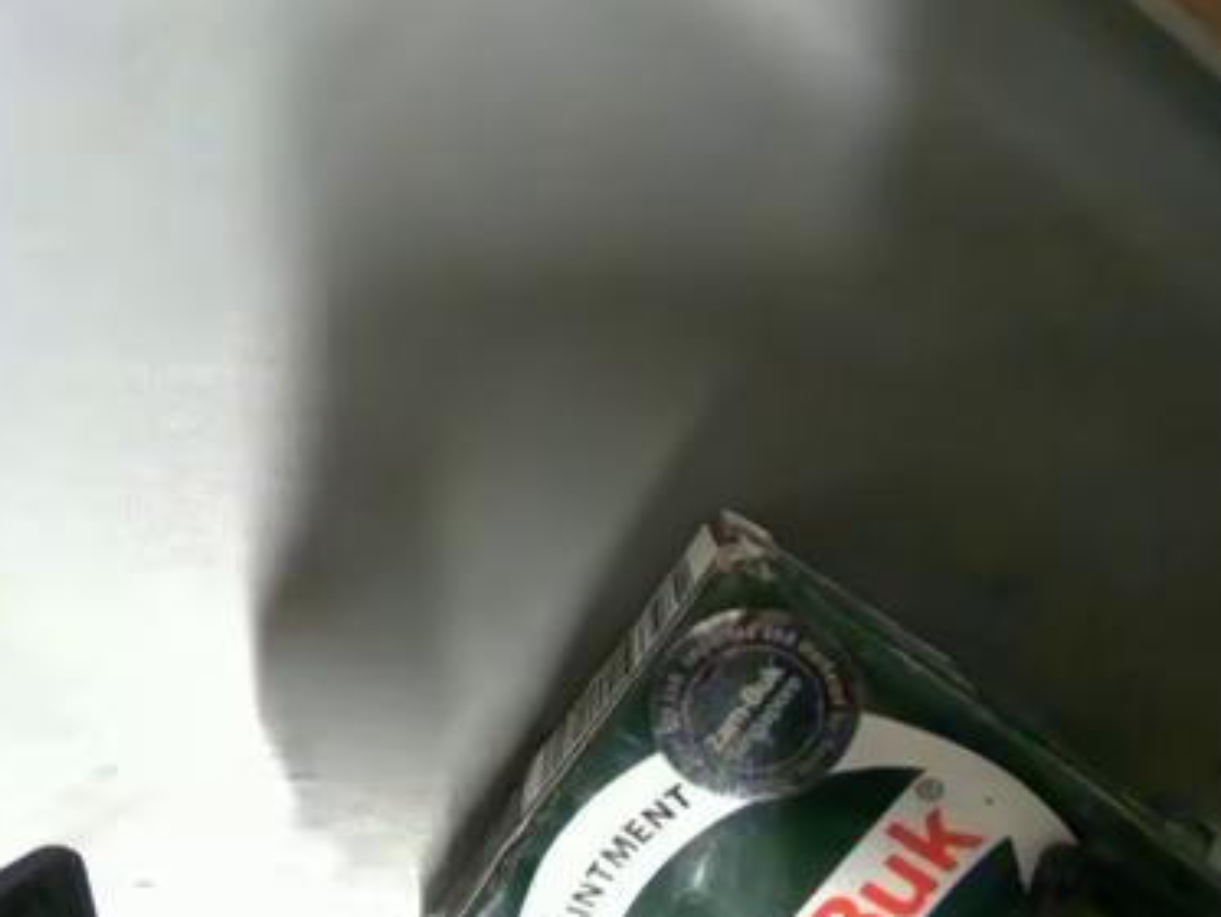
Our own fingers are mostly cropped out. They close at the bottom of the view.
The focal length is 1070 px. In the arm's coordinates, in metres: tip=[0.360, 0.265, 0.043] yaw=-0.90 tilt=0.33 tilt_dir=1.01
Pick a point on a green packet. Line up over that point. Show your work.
Green packet: pixel (800, 895)
Going straight down, the gripper lands at: (533, 911)
Offset right in the picture: about 0.024 m
Offset up in the picture: about 0.004 m
Picture right, in the arm's axes = (cos(yaw), sin(yaw)) = (cos(-0.90), sin(-0.90)) = (0.622, -0.783)
Picture up, in the arm's axes = (-sin(yaw), cos(yaw)) = (0.783, 0.622)
Move = offset right * picture right + offset up * picture up = 0.024 * (0.622, -0.783) + 0.004 * (0.783, 0.622) = (0.018, -0.016) m
Goal = tip + move = (0.360, 0.265) + (0.018, -0.016) = (0.378, 0.249) m
Length of the move = sqrt(0.018^2 + (-0.016)^2) = 0.024 m
Lined up already (within 0.02 m)? 0.024 >= 0.02, so no
